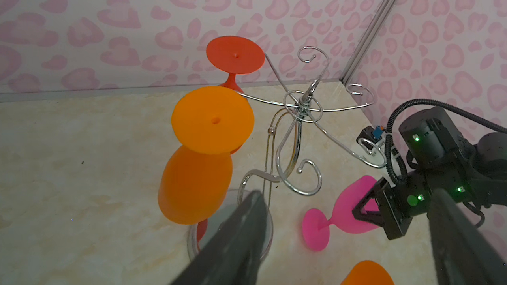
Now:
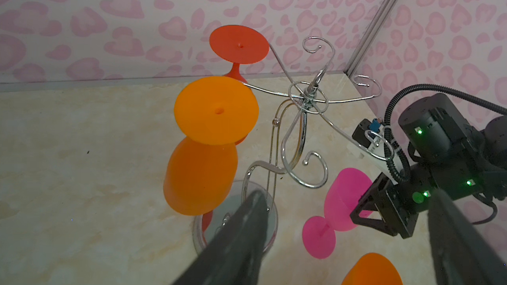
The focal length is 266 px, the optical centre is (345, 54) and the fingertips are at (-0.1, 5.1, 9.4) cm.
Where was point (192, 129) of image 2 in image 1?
[188, 138]
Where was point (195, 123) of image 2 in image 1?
[192, 132]
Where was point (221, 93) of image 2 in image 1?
[218, 103]
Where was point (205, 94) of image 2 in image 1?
[201, 104]
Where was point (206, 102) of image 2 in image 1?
[202, 111]
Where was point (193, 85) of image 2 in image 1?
[190, 95]
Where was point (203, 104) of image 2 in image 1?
[199, 114]
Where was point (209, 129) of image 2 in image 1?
[205, 138]
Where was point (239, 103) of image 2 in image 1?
[235, 112]
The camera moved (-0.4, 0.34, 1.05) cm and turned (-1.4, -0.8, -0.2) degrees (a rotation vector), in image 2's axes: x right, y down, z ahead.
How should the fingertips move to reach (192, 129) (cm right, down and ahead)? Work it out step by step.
Match in image 1: (188, 138)
Lens distortion: small
Without the rotation = (188, 138) rotated by (1.4, 0.8, 0.2) degrees = (194, 130)
Disparity in x = 194 - 192 = 2 px, too small to triangulate
Estimated depth ≈ 23.7 cm
Right of the camera ≈ -13.7 cm
Down from the camera ≈ 6.3 cm
From the fingertips = (right, down, depth) - fingertips = (-13.7, 6.3, 23.7) - (-0.1, 5.1, 9.4) = (-13.6, 1.2, 14.3) cm
Between the fingers? no
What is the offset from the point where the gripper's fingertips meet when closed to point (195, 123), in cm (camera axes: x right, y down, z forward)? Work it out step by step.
Match in image 1: (192, 132)
Lens distortion: small
Without the rotation = (192, 132) rotated by (1.4, 0.8, 0.2) degrees = (198, 124)
Disparity in x = 198 - 195 = 3 px, too small to triangulate
Estimated depth ≈ 24.2 cm
Right of the camera ≈ -13.6 cm
Down from the camera ≈ 5.9 cm
From the fingertips = (right, down, depth) - fingertips = (-13.6, 5.9, 24.2) - (-0.1, 5.1, 9.4) = (-13.5, 0.8, 14.8) cm
Between the fingers? no
